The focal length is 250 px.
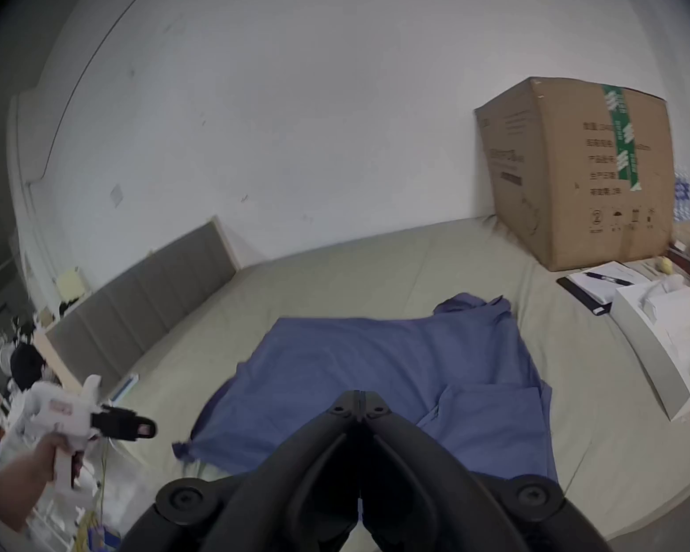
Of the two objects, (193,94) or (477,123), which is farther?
(193,94)

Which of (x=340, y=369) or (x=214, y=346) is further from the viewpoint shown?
(x=214, y=346)

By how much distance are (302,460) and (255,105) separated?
4.746ft

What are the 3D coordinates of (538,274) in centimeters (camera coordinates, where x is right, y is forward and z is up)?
(50.6, 53.0, 1.1)

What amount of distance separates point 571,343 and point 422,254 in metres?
0.57

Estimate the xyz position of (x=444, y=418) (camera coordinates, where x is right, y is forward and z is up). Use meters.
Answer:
(0.139, 0.298, -0.200)

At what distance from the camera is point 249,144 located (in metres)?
1.17

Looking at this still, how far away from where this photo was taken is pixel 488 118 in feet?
2.42

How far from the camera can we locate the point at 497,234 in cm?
81.7

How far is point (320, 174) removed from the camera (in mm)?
1177

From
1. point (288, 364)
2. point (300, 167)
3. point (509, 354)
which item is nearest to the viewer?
point (509, 354)

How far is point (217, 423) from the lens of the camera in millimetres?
407

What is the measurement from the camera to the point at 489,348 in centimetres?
38.4

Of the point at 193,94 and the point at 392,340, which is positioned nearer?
the point at 392,340

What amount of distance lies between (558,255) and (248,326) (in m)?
0.94

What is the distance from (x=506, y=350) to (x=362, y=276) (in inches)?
21.22

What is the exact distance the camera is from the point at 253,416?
1.345 feet

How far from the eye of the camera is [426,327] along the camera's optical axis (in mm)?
484

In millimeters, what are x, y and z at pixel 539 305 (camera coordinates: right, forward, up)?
(420, 435, -59)

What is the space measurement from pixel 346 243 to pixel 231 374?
2.742 feet

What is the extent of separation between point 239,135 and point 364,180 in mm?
734

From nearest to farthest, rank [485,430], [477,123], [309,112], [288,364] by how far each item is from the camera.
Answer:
[485,430], [288,364], [477,123], [309,112]

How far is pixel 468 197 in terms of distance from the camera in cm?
104.8
